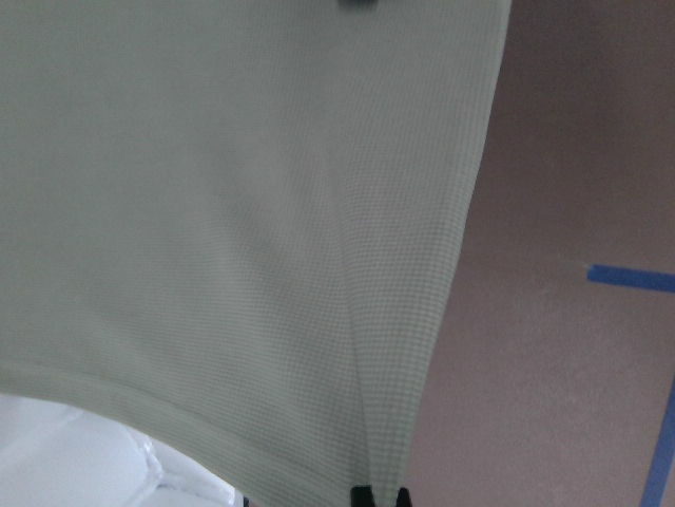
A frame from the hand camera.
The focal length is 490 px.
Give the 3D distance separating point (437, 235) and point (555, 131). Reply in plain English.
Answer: Somewhere around 12.6 centimeters.
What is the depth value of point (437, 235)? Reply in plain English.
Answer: It's about 18.0 centimeters away.
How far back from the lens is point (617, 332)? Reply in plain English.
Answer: I'd estimate 27.4 centimeters.
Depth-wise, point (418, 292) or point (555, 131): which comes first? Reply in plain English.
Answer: It looks like point (418, 292) is nearer.
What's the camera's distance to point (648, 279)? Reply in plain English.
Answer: Around 26.2 centimeters.
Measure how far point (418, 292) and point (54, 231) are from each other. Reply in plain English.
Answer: 22.4 centimeters
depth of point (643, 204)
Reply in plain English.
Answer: Looks like 25.6 centimeters.
